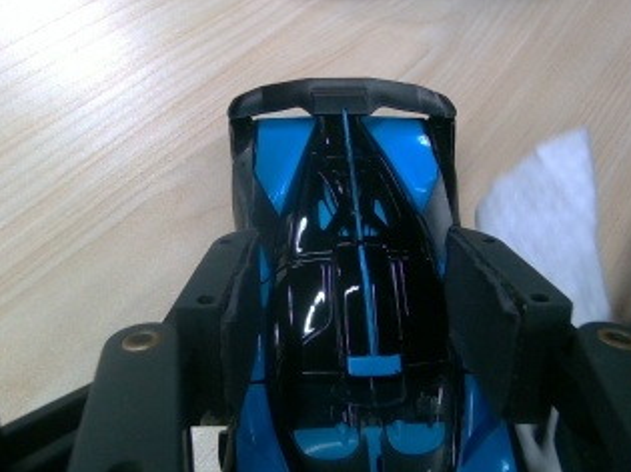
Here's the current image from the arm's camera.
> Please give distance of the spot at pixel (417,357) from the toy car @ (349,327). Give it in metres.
0.016 metres.
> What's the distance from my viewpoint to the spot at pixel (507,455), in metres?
0.084 metres.
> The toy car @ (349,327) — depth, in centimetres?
9.7 centimetres.
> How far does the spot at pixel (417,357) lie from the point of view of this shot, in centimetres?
9.4 centimetres.
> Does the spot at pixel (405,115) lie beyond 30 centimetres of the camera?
No.
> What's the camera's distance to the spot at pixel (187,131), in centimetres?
16.7 centimetres.
